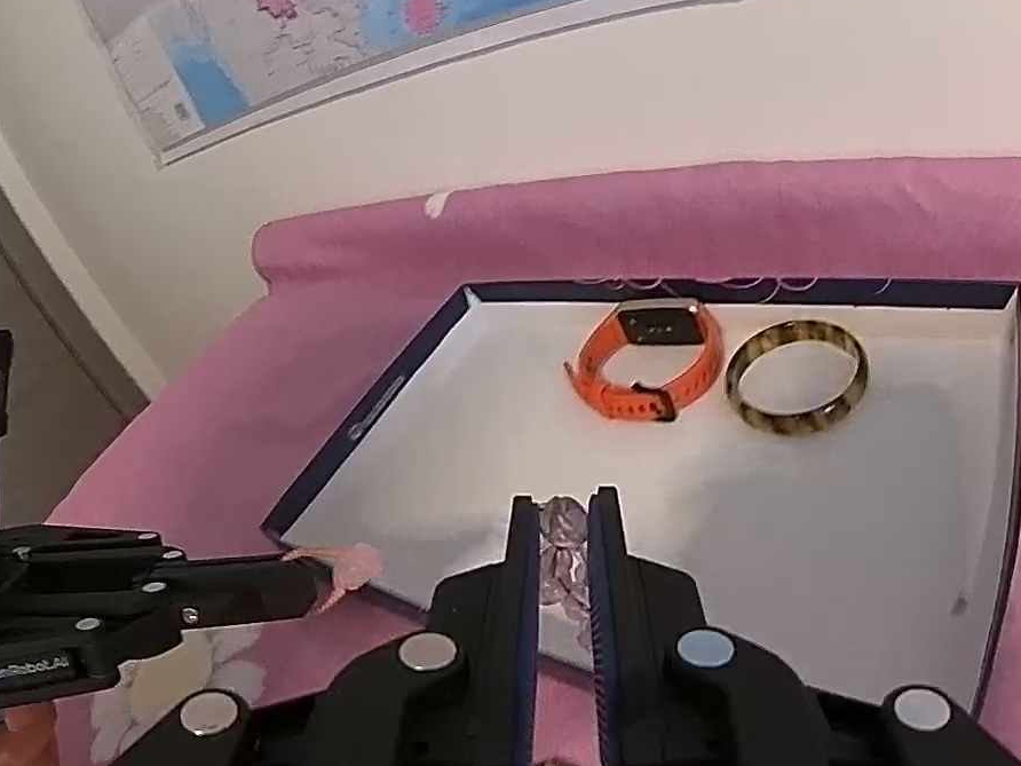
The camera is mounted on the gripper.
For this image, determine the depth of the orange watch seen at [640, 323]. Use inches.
Around 13.3 in.
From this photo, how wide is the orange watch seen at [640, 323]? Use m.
Around 0.069 m.
